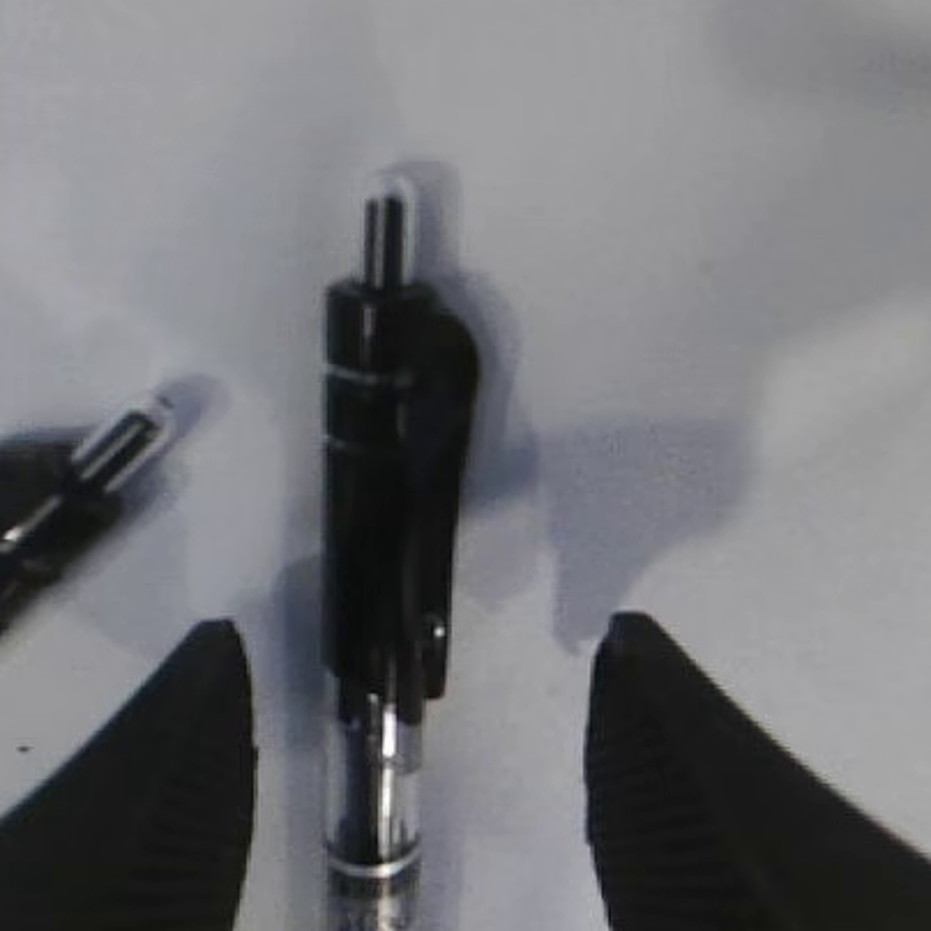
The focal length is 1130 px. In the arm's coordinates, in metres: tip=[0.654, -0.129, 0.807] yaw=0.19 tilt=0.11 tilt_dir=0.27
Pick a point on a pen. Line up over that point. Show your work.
Pen: at (399, 351)
Spot straight below the gripper: (410, 626)
Gap right in the picture ~ 0.000 m
Gap up in the picture ~ 0.032 m
Picture right, in the arm's axes = (cos(yaw), sin(yaw)) = (cos(0.19), sin(0.19)) = (0.982, 0.189)
Picture up, in the arm's axes = (-sin(yaw), cos(yaw)) = (-0.189, 0.982)
Move = gap right * picture right + gap up * picture up = 0.000 * (0.982, 0.189) + 0.032 * (-0.189, 0.982) = (-0.006, 0.031) m
New position = tip + move = (0.654, -0.129) + (-0.006, 0.031) = (0.648, -0.098) m
Distance to move = sqrt((-0.006)**2 + 0.031**2) = 0.032 m
Lined up to begin with (within 0.02 m)? 0.032 >= 0.02, so no
